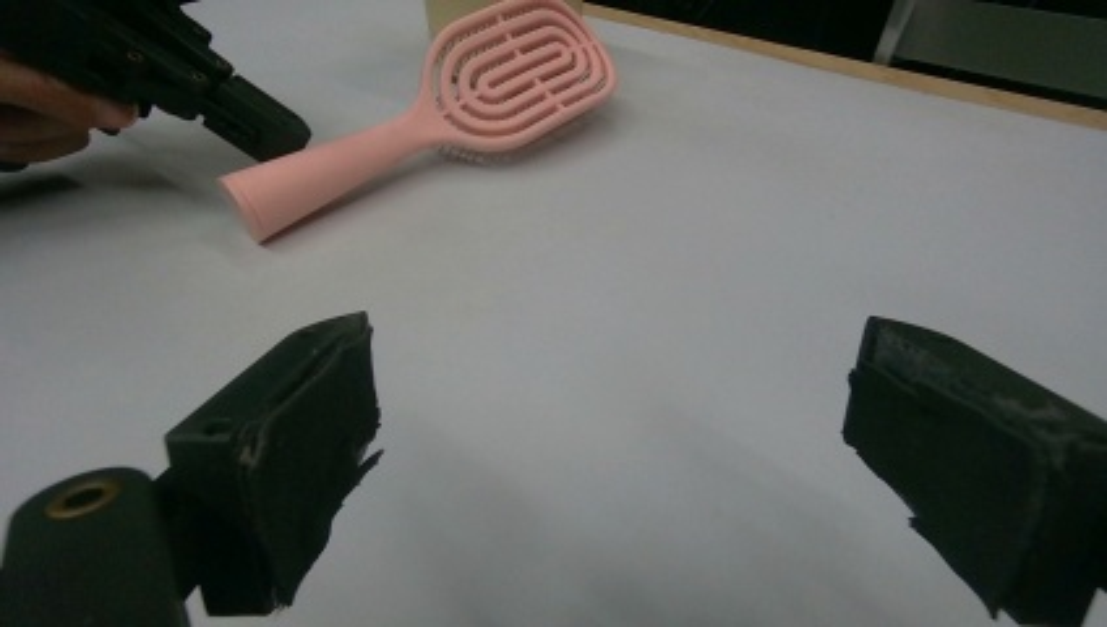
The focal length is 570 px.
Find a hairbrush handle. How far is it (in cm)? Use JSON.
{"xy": [285, 189], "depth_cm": 24.5}
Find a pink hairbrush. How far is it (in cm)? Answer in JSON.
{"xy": [518, 66], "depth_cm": 29.8}
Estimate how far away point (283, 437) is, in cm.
6.5
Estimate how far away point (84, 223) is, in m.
0.269
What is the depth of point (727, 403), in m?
0.188
